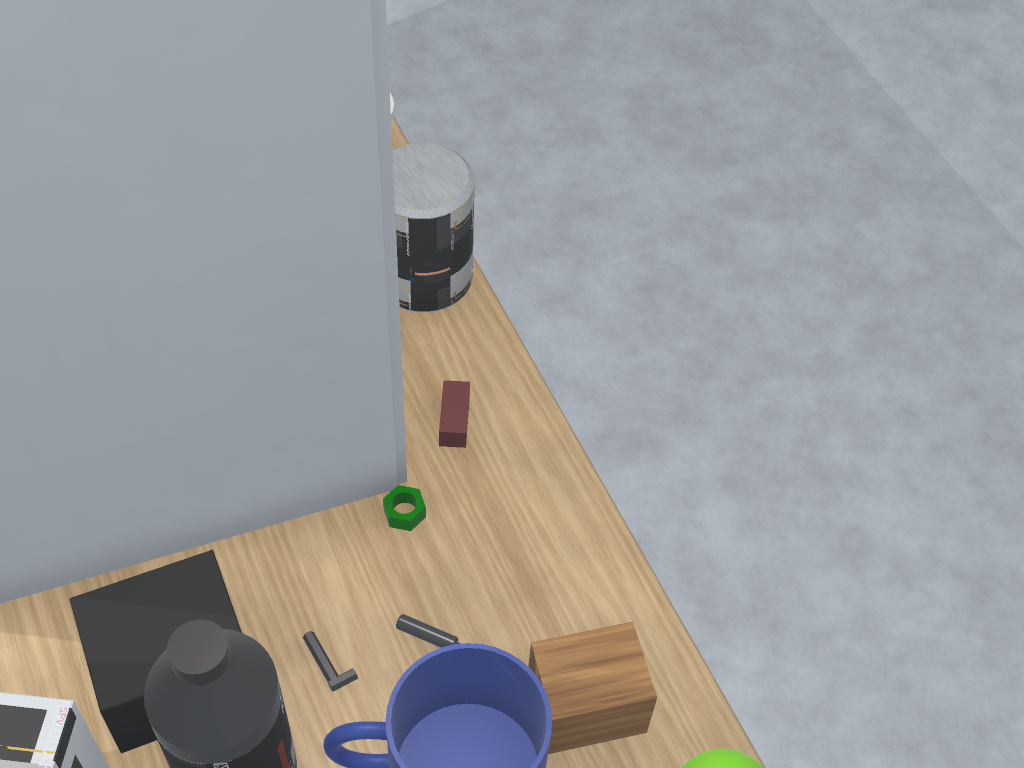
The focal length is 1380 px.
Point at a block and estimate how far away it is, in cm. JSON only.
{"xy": [594, 685], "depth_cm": 80.9}
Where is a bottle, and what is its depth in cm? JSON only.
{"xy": [218, 701], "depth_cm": 70.3}
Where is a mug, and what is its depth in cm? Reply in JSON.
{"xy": [456, 715], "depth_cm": 84.6}
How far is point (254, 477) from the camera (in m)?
0.874
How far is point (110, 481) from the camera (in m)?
0.825
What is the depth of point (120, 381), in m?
0.757
